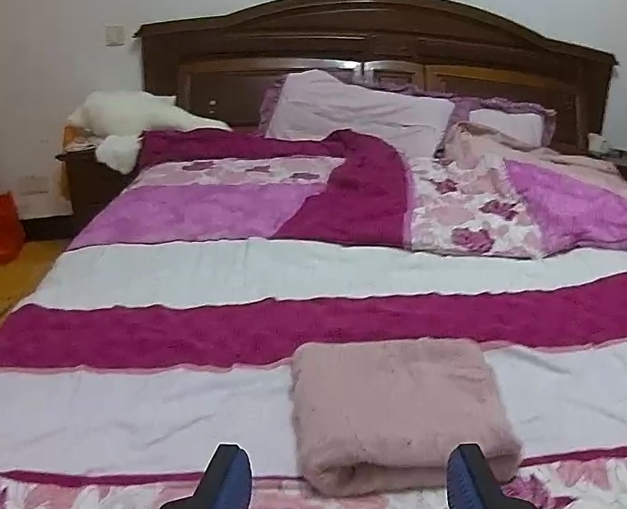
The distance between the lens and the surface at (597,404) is 0.527 meters.
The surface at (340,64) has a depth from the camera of 1.926 meters.
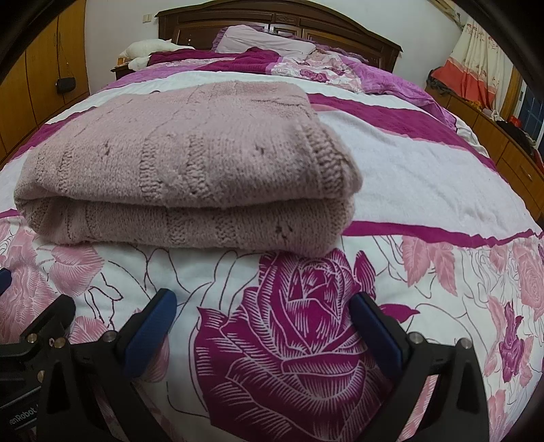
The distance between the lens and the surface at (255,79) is 0.398 meters.
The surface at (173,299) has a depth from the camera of 0.090 meters.
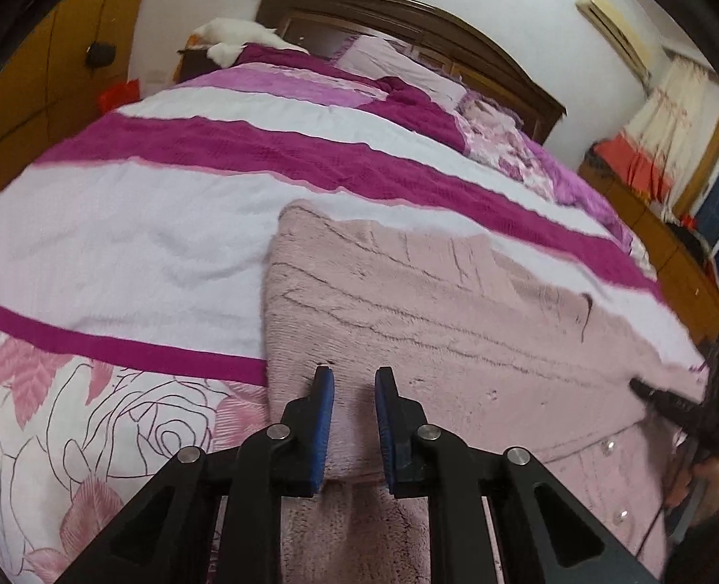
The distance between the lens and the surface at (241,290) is 0.154 meters.
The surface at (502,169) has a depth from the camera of 0.592 meters.
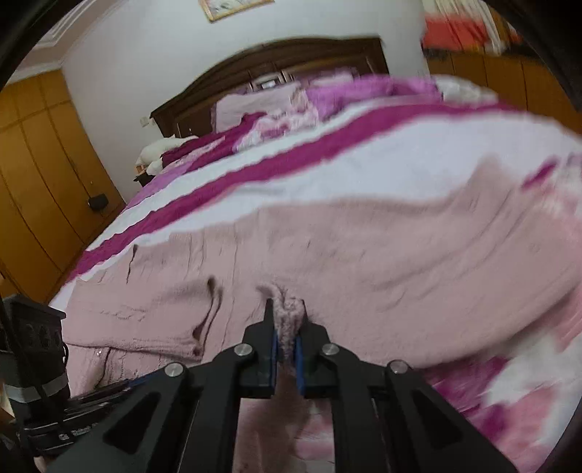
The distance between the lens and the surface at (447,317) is 0.095 meters.
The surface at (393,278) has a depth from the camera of 0.131 meters.
